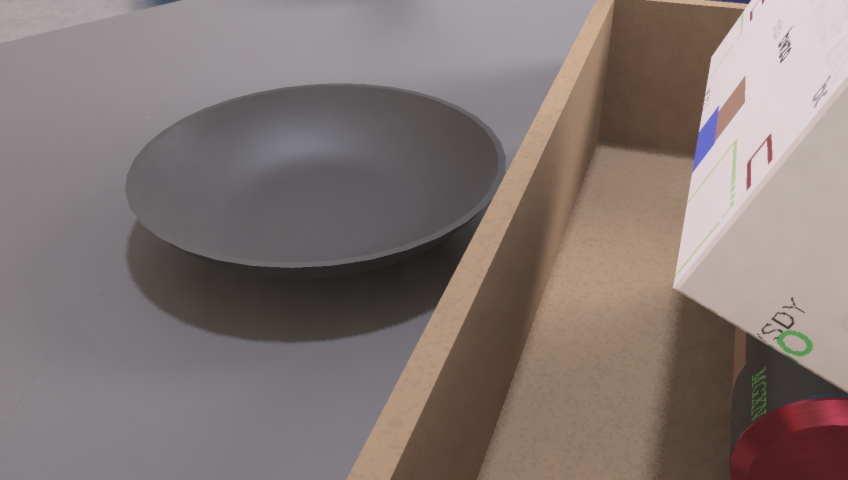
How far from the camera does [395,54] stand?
1.691ft

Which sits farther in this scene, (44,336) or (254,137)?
(254,137)

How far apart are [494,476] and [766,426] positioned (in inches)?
3.03

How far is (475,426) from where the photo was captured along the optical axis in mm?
218

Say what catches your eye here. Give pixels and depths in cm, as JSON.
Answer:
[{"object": "bowl", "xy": [316, 179], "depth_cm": 37.7}]

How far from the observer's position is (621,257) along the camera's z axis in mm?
324

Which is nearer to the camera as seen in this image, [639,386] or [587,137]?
[639,386]

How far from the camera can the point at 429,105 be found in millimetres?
389

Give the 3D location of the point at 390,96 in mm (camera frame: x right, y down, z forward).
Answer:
(-16, -70, 399)

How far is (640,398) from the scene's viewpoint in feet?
0.854

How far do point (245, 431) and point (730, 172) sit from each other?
16.4 centimetres

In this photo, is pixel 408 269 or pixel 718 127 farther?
pixel 408 269

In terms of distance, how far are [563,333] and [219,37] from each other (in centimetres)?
36.0

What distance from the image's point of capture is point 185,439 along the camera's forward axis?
0.252 metres

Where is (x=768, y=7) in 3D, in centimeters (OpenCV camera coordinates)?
(10.3, -6.9, 24.3)

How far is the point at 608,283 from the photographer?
310 millimetres

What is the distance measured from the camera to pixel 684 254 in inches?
6.49

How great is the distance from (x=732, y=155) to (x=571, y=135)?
0.131 m
